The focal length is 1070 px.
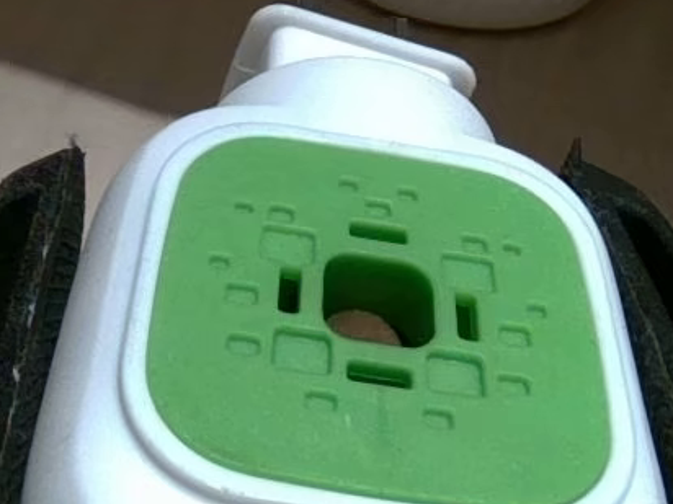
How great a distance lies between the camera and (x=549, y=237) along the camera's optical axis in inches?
3.90

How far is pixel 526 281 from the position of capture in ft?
0.311

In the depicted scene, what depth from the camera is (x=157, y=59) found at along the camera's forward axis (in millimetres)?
233

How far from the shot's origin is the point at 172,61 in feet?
0.768

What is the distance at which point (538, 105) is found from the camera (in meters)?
0.248

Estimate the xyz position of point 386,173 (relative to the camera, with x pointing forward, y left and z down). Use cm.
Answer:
(10.0, -0.4, -0.7)

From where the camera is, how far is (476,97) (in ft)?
0.810

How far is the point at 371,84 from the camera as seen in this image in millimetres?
116

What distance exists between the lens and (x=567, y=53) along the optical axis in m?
0.265

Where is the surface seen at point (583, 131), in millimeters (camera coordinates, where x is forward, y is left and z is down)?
(244, -55, -27)

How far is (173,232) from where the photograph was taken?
0.297ft

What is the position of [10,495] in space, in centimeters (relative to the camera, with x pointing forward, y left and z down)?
(8.3, 2.6, 2.0)
